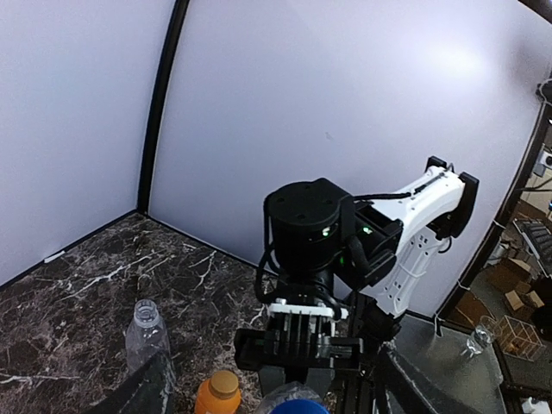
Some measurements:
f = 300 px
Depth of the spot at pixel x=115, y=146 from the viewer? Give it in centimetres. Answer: The distance from the camera to the spot at pixel x=115, y=146 is 72.6 centimetres.
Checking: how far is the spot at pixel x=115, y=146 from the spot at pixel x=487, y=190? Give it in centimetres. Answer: Going straight from the spot at pixel x=115, y=146 to the spot at pixel x=487, y=190 covers 99.4 centimetres.
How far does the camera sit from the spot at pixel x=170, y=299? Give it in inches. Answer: The distance between the lens and the spot at pixel x=170, y=299 is 24.0 inches.
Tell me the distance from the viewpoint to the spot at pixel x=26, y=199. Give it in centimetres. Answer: Looking through the camera, the spot at pixel x=26, y=199 is about 49.0 centimetres away.
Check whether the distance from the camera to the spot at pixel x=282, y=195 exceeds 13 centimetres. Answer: yes
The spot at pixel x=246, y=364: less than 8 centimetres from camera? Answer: no
